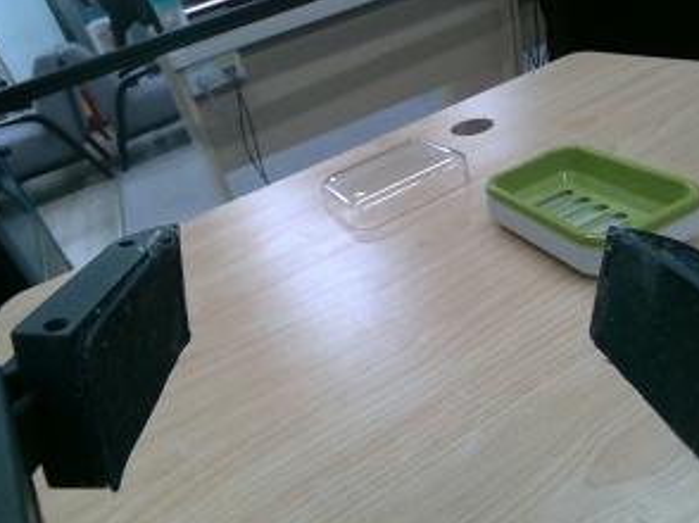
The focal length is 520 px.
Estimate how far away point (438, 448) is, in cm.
26.7
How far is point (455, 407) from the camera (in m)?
0.285
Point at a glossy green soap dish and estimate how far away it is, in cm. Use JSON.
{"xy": [595, 198], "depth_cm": 39.0}
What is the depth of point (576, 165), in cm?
41.2
